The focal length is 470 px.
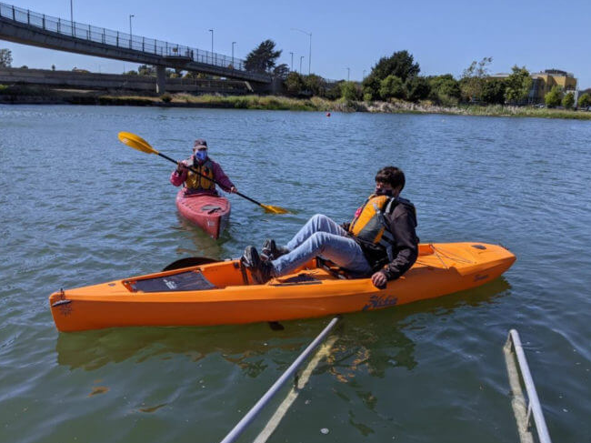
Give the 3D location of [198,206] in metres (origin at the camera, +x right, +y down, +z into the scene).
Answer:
(-1.74, -0.28, 8.48)

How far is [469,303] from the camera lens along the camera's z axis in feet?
19.5

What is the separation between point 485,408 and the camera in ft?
12.7

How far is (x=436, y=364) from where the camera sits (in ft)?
15.0

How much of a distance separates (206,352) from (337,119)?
44.1m

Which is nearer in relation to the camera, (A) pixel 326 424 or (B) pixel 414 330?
(A) pixel 326 424

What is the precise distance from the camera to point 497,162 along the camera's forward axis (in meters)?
19.1

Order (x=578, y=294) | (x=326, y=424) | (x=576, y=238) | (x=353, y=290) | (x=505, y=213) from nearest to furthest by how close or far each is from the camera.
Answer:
(x=326, y=424) → (x=353, y=290) → (x=578, y=294) → (x=576, y=238) → (x=505, y=213)

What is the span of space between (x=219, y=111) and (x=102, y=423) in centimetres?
4872

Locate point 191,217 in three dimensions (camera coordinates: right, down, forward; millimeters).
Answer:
(-1883, -66, 8523)

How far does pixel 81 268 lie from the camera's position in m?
6.53

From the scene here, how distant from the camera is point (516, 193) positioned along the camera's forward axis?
12948 millimetres

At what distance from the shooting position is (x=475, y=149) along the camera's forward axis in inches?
932

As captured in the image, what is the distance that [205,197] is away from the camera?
8.90 meters

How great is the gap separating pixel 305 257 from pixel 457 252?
2.65m

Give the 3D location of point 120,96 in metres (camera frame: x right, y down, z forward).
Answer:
(-18.93, -13.48, 51.16)

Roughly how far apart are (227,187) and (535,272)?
5456mm

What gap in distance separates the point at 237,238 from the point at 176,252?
3.96 ft

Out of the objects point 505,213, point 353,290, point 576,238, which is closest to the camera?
point 353,290

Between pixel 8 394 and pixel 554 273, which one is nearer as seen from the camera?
pixel 8 394

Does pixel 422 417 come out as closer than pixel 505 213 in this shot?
Yes

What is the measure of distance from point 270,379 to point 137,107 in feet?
156

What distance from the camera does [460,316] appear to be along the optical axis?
5.62 m
